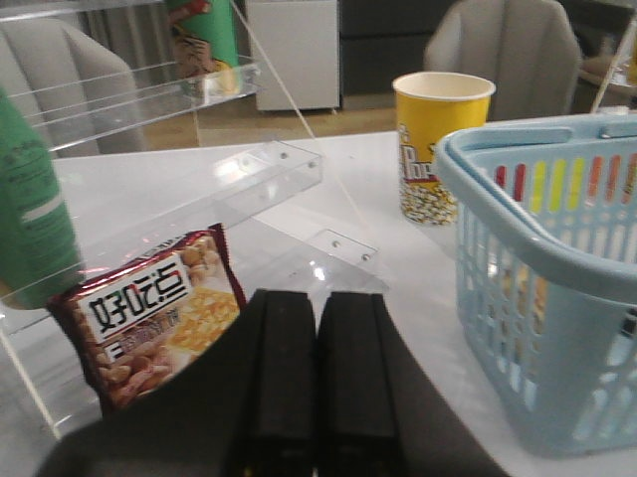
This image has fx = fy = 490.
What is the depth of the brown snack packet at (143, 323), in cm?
37.5
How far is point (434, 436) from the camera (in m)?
0.071
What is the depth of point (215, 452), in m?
0.063
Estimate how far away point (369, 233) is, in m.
0.646
